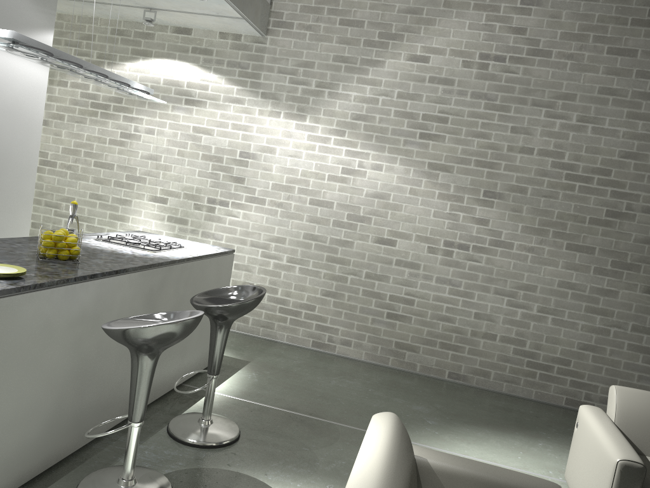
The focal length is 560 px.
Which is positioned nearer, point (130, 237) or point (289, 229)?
point (130, 237)

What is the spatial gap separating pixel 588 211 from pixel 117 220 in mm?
4703

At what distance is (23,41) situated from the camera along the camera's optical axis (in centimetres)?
295

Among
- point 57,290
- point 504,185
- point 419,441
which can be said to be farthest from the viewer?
point 504,185

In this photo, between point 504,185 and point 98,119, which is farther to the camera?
point 98,119

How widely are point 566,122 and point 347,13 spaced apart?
2.28 metres

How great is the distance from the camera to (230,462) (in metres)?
3.15

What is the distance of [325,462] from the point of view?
3351 mm

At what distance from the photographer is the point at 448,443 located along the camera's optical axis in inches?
155

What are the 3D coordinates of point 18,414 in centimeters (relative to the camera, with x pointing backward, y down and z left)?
(-248, 75, 135)

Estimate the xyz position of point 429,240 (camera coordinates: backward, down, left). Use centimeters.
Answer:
(-536, -3, -99)

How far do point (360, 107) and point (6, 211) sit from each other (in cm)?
327

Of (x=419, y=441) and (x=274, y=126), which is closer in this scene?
(x=419, y=441)

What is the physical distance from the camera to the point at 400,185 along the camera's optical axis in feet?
17.7

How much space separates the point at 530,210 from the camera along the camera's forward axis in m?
5.15

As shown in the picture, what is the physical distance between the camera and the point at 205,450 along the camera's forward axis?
128 inches

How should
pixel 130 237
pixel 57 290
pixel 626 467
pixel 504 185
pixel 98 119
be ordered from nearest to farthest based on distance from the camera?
pixel 57 290
pixel 626 467
pixel 130 237
pixel 504 185
pixel 98 119

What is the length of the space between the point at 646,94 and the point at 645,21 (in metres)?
0.62

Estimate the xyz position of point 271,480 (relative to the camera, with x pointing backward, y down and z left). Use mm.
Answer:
(-3047, 1276, 287)

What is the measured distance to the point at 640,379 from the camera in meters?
5.03

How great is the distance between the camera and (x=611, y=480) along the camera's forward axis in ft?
9.21

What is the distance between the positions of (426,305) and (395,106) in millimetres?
1920

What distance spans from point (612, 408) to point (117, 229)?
491cm
